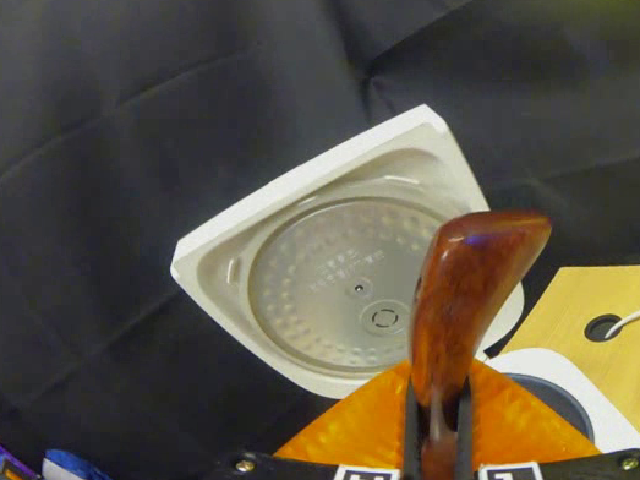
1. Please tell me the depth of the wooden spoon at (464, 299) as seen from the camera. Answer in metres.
0.087 m.
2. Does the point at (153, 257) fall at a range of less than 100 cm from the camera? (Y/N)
Y.
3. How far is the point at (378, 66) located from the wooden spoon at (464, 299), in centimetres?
81.7 cm.
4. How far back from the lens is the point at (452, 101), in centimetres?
68.5 cm.
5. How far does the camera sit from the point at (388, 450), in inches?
3.5 in.
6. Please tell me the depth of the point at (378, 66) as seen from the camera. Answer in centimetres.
77.2 cm.
